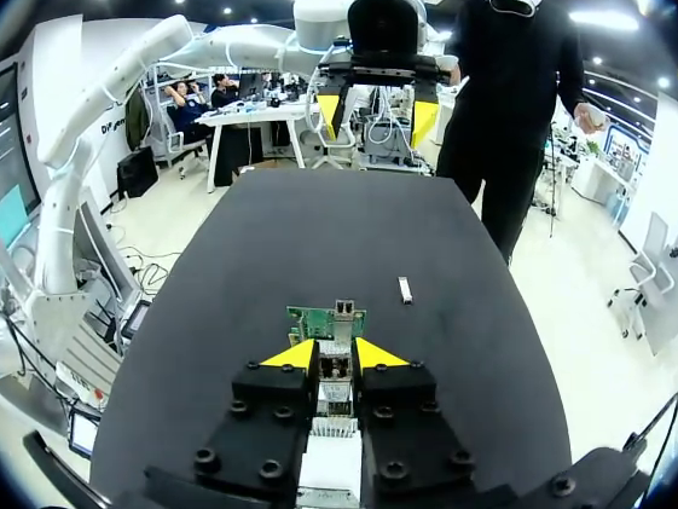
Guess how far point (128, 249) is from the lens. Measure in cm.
Somewhere near 164.8 cm.

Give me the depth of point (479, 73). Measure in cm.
57.4 cm, roughly.

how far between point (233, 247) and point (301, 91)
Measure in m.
About 2.430 m apart.

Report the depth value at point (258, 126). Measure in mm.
That's 2309 mm.

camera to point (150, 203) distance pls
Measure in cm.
Looks like 221.7 cm.

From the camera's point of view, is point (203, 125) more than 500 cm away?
Nope

